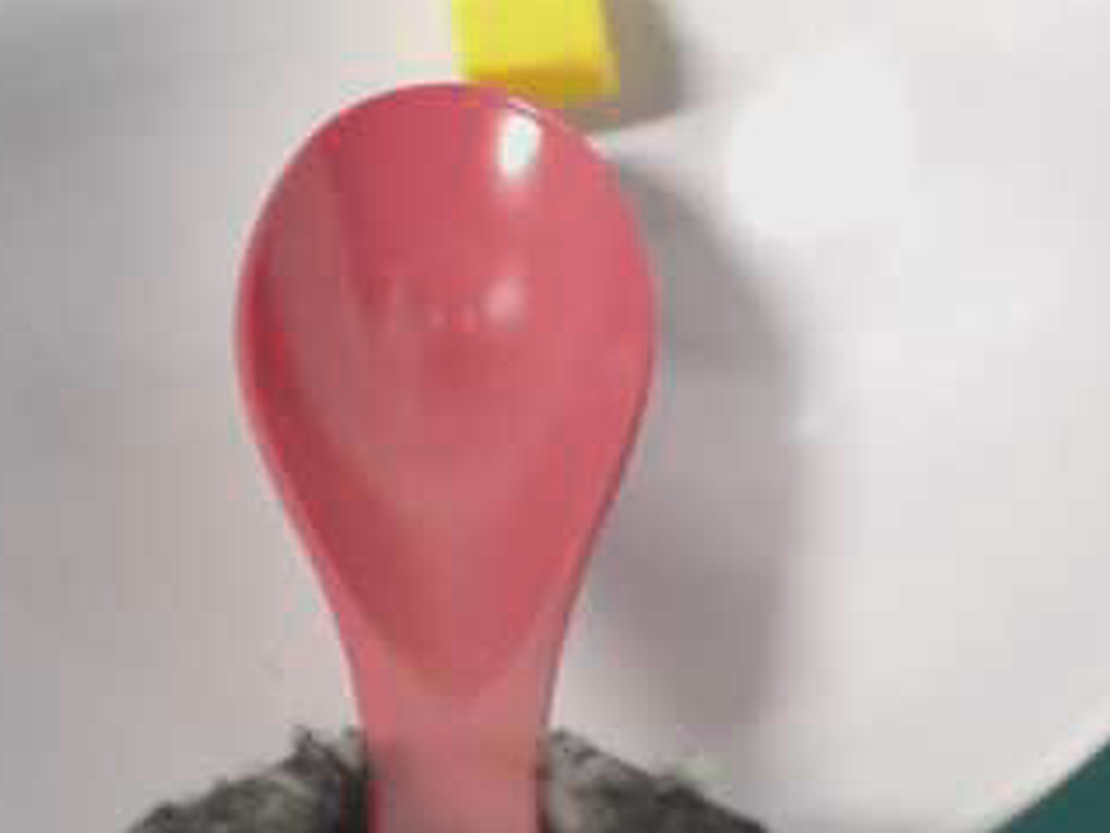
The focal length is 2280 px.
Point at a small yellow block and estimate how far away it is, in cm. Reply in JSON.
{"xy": [526, 5], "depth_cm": 23.3}
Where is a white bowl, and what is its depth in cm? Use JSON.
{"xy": [1017, 141], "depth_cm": 22.5}
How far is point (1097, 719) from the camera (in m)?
0.182
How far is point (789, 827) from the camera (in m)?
0.197
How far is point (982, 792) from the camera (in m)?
0.186
